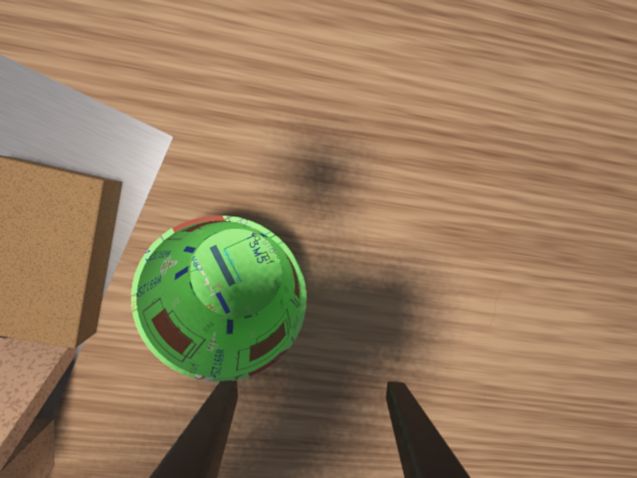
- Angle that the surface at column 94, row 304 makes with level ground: 90°
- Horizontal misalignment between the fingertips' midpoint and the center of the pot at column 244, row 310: 4.6 cm
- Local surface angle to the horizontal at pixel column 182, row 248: 79°
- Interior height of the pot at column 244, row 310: 7.3 cm
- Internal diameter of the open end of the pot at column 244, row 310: 9.7 cm
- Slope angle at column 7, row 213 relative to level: 0°
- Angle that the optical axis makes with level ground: 81°
